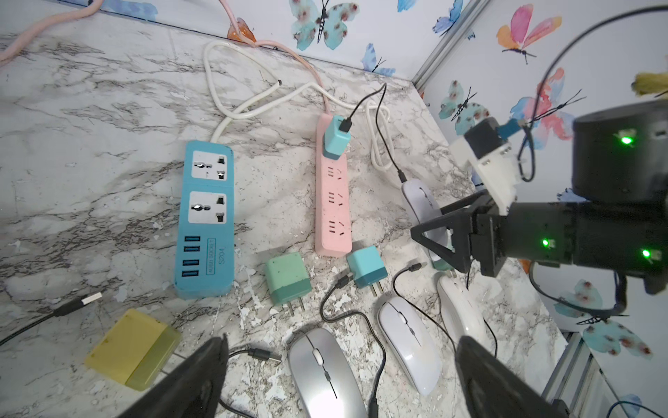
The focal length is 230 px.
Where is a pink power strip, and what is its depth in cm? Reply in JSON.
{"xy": [332, 203], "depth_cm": 32.1}
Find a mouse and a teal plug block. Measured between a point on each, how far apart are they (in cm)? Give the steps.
Mouse: at (402, 327), depth ≈ 29.4 cm
Teal plug block: at (367, 266), depth ≈ 30.5 cm
Gap across the image ≈ 8.1 cm
Depth gap = 30.5 − 29.4 = 1.1 cm
Total distance = √(gap across the image² + depth gap²) = √(8.1² + 1.1²) = 8.2 cm
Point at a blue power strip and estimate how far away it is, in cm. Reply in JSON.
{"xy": [205, 244], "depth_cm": 22.5}
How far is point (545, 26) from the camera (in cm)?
50.3
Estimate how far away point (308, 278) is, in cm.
26.1
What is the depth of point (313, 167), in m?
0.37
